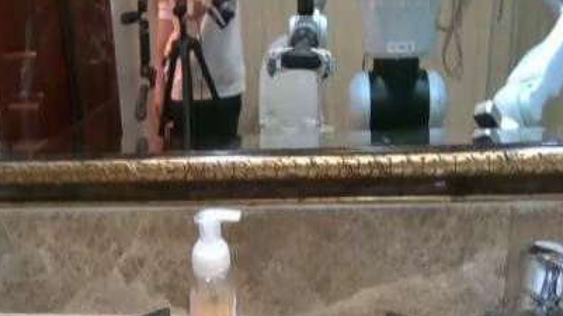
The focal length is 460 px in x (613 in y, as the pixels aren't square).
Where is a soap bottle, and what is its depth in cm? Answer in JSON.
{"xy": [211, 301], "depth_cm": 48.2}
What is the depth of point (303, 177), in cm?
56.8
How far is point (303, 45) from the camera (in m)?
0.981
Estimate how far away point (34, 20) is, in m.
1.880
